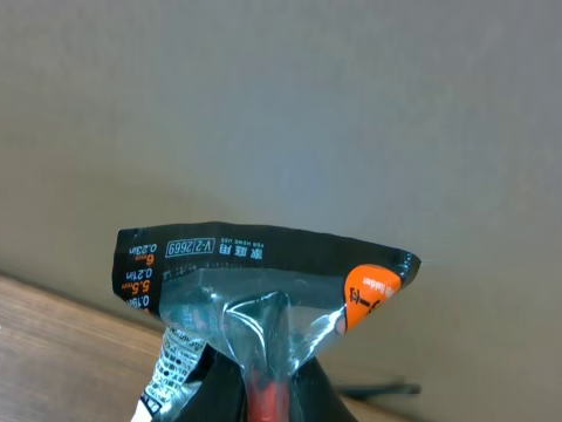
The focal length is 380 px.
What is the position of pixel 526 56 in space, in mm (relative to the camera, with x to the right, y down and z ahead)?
(87, -54, 135)

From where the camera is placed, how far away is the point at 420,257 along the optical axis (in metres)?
0.20

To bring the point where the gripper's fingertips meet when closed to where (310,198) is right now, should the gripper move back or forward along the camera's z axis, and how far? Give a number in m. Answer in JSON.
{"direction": "forward", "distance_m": 0.095}

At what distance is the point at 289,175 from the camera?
0.18m

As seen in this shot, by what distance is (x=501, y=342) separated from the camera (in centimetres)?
23.7

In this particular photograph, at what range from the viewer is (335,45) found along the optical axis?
14.3 centimetres

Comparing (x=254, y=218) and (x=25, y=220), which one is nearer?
(x=254, y=218)

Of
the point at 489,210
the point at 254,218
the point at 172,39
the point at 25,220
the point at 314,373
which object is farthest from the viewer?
the point at 25,220

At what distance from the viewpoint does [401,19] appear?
13.4 centimetres

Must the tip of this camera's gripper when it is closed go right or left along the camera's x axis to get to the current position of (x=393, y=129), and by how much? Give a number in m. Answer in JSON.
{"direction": "right", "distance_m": 0.050}

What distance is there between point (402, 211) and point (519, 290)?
0.08 m

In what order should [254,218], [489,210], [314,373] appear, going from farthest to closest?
[254,218], [489,210], [314,373]

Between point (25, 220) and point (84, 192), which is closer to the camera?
point (84, 192)

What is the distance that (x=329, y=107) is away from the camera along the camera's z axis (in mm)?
158

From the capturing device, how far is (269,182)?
0.615ft

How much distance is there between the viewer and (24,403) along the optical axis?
221mm

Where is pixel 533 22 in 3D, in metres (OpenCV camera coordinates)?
(0.085, -0.063, 0.129)

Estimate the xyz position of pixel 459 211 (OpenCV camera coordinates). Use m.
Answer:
(0.084, 0.000, 0.181)

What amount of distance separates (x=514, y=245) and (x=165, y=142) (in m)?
0.18

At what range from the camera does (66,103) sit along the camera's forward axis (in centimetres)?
17.6

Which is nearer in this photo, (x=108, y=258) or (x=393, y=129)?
(x=393, y=129)

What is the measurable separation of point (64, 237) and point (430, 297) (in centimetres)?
22.8

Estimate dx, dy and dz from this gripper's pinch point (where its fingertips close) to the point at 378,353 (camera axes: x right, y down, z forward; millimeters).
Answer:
(71, 64, 170)

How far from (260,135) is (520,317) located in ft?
0.59

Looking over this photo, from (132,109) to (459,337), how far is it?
0.23 metres

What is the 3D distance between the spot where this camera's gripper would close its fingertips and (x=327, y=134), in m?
0.10

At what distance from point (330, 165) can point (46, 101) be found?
5.47 inches
